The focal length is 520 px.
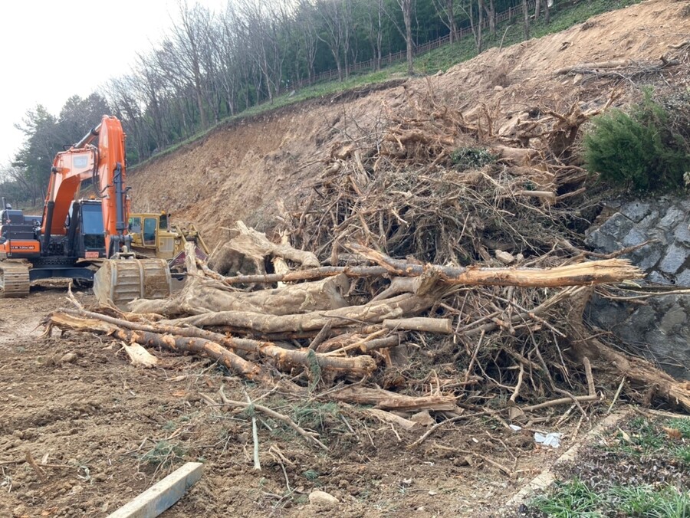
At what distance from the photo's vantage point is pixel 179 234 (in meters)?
16.1

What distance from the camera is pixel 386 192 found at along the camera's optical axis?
7426mm

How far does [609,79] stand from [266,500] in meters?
10.0

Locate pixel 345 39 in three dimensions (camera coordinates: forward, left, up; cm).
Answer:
(3534, -3, 1490)

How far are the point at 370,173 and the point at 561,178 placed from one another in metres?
3.07

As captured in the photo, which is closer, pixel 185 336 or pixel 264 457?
pixel 264 457

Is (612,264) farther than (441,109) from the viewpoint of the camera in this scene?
No

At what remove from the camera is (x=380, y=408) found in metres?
4.55

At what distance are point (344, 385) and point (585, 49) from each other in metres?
11.7

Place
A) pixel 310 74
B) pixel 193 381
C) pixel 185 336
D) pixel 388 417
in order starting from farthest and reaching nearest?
1. pixel 310 74
2. pixel 185 336
3. pixel 193 381
4. pixel 388 417

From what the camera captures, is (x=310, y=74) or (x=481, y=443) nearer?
(x=481, y=443)

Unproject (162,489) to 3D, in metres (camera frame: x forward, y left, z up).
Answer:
(3.04, 1.06, -1.34)

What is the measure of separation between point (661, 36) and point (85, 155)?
1222 cm

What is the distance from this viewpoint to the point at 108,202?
9969 mm

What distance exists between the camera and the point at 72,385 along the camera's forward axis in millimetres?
5000

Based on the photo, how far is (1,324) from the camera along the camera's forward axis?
28.5ft

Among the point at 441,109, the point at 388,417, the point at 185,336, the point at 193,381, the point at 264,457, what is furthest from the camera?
the point at 441,109

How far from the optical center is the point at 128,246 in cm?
1055

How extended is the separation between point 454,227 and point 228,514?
14.7 feet

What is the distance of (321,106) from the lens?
22312 millimetres

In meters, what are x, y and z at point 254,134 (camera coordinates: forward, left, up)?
(25.70, 4.48, 6.14)

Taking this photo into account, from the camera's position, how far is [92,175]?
10906 mm

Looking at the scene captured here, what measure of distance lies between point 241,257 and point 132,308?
2012 millimetres
